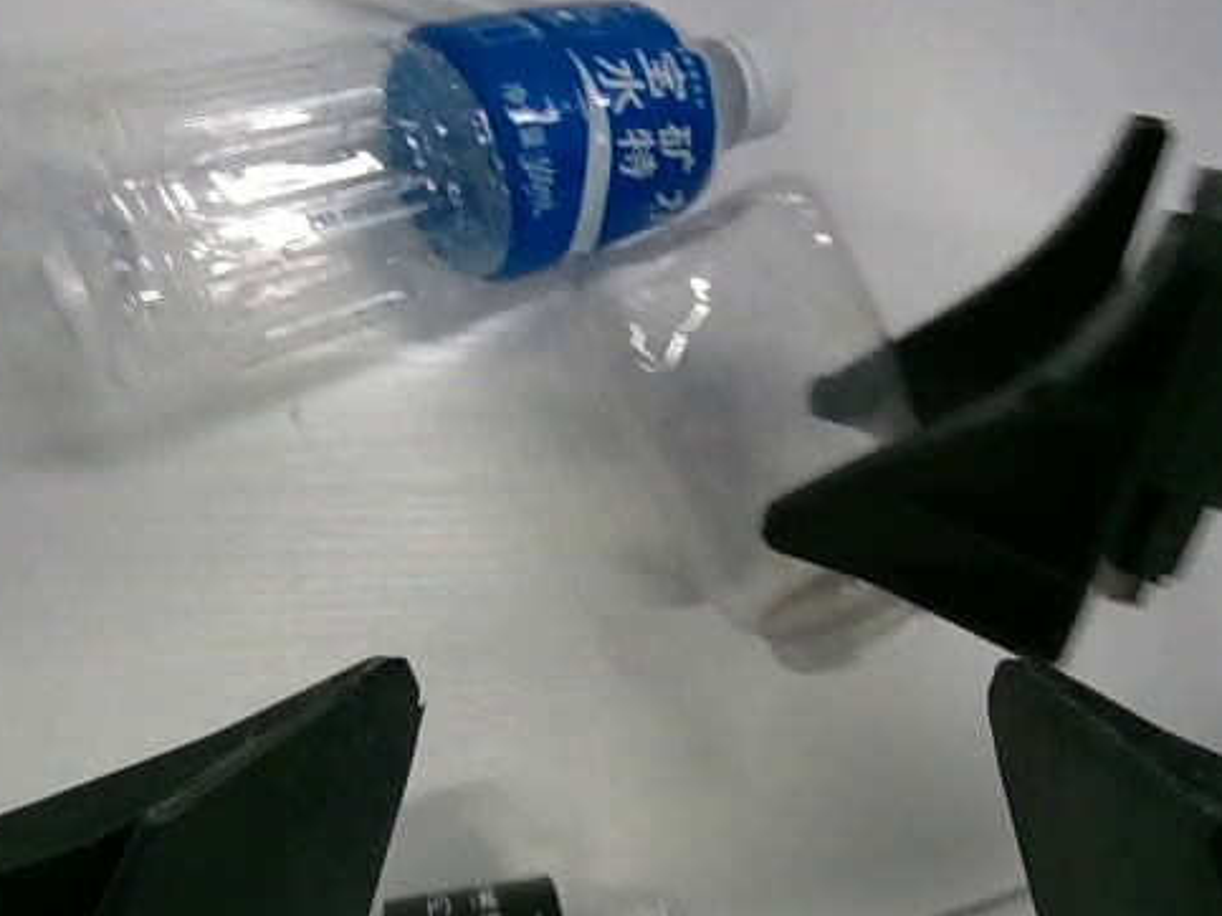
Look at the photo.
<question>Measure longest side of the bottle at <256, 211>. In inches, please.</question>
<answer>Best guess, 8.0 in.</answer>
<question>How far into the scene is the bottle at <256, 211>, counting from the camera in inches?</question>
<answer>The camera is 10.0 in from the bottle at <256, 211>.</answer>
<question>How wide is the bottle at <256, 211> from the gripper's point of view in inches?</question>
<answer>I'd estimate 3.2 in.</answer>
